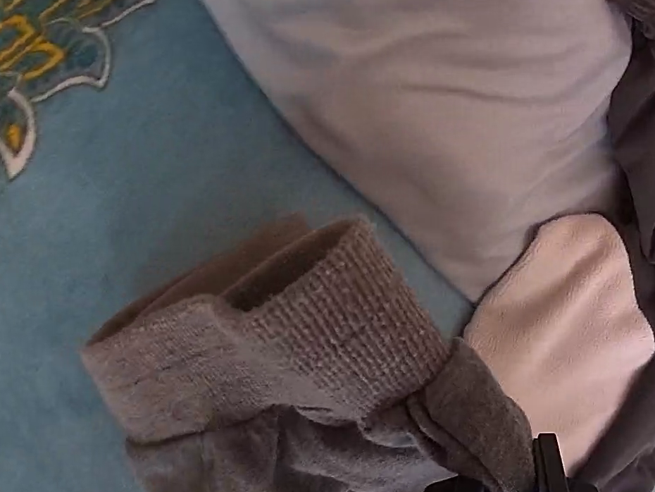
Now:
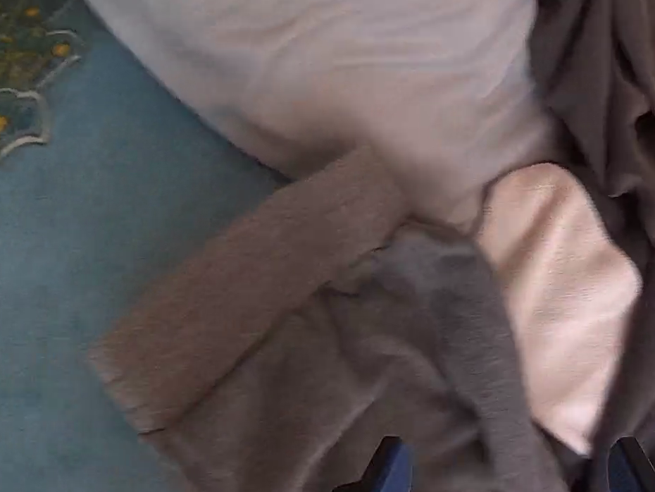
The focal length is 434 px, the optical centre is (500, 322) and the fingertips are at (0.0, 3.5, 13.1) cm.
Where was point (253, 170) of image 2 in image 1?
[312, 162]
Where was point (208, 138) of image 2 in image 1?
[272, 120]
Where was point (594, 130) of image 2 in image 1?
[653, 195]
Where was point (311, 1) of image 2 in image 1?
[408, 15]
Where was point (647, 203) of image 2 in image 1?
out of view
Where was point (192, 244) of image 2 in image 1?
[237, 225]
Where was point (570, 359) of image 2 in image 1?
[573, 399]
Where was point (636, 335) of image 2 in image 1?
[639, 393]
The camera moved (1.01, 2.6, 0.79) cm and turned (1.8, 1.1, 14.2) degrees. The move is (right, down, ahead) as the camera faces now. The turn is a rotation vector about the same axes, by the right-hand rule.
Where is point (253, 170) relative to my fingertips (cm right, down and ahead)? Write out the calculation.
Same point in image 1: (312, 162)
Lens distortion: too large to triangulate
Estimated depth ≈ 16.1 cm
Right of the camera ≈ -10.9 cm
Down from the camera ≈ -6.7 cm
From the fingertips = (right, down, depth) - fingertips = (-10.9, -6.7, 16.1) - (0.0, 3.5, 13.1) = (-10.9, -10.2, 3.0) cm
If I closed now, would that point be between the fingertips? no
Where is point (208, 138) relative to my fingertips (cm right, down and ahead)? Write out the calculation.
Same point in image 1: (272, 120)
Lens distortion: too large to triangulate
Estimated depth ≈ 14.2 cm
Right of the camera ≈ -12.5 cm
Down from the camera ≈ -7.9 cm
From the fingertips = (right, down, depth) - fingertips = (-12.5, -7.9, 14.2) - (0.0, 3.5, 13.1) = (-12.5, -11.4, 1.1) cm
If I closed now, would that point be between the fingertips? no
